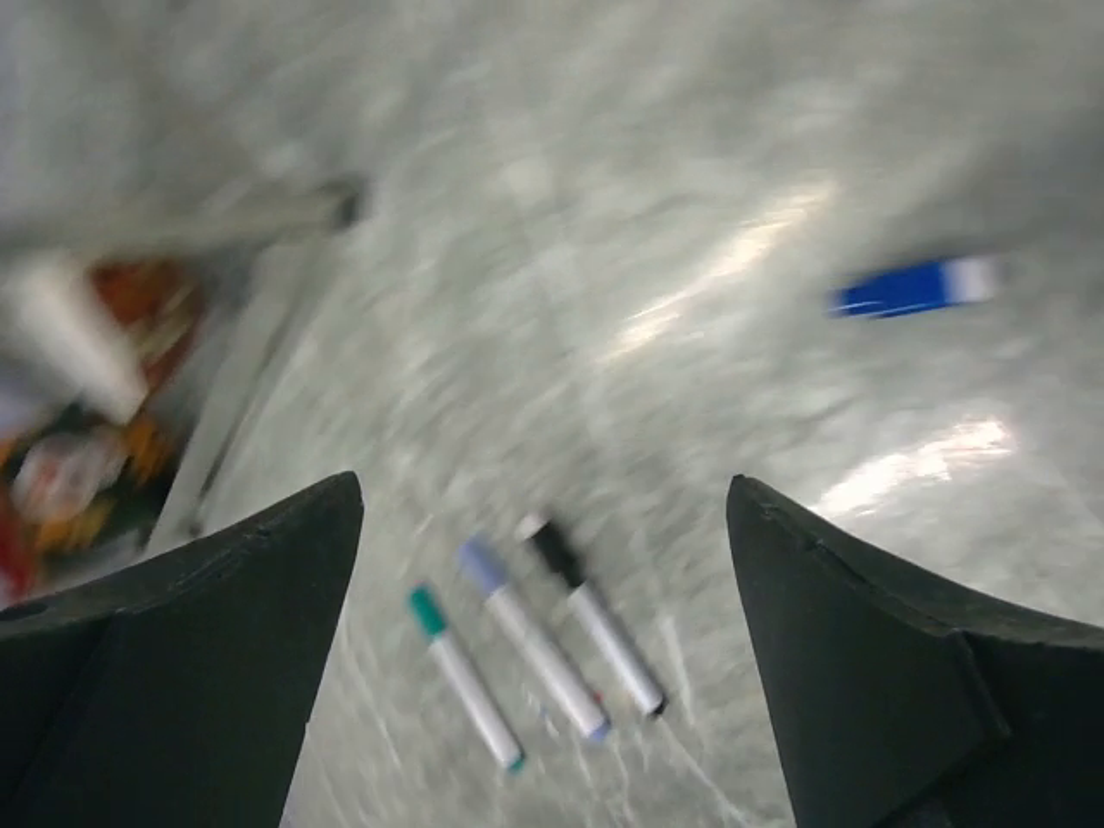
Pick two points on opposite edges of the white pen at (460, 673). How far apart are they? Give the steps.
True span ~ 12.6 cm
Endpoints: (413, 592), (517, 770)
Span in pixels = sqrt((517 - 413)**2 + (770 - 592)**2) = 206 px
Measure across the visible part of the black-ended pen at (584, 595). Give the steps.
True span ~ 11.3 cm
Endpoints: (528, 515), (663, 709)
Span in pixels = sqrt((663 - 528)**2 + (709 - 515)**2) = 236 px
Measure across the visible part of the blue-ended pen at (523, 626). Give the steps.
True span ~ 12.4 cm
Endpoints: (465, 543), (601, 738)
Span in pixels = sqrt((601 - 465)**2 + (738 - 543)**2) = 238 px
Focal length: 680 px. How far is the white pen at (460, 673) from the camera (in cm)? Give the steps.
Depth = focal length * true span / span in pixels = 680 * 12.6 / 206 = 41.6 cm
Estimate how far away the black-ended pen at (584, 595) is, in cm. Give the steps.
Depth = focal length * true span / span in pixels = 680 * 11.3 / 236 = 32.6 cm
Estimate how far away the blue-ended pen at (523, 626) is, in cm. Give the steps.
Depth = focal length * true span / span in pixels = 680 * 12.4 / 238 = 35.4 cm
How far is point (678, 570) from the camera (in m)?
0.288
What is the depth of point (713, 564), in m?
0.276
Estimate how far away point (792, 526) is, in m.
0.109
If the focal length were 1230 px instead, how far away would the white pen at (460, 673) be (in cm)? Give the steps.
Depth = focal length * true span / span in pixels = 1230 * 12.6 / 206 = 75.2 cm
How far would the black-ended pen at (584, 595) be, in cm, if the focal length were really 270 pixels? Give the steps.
Depth = focal length * true span / span in pixels = 270 * 11.3 / 236 = 12.9 cm
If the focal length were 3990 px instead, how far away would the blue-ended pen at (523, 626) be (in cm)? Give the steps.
Depth = focal length * true span / span in pixels = 3990 * 12.4 / 238 = 207.9 cm
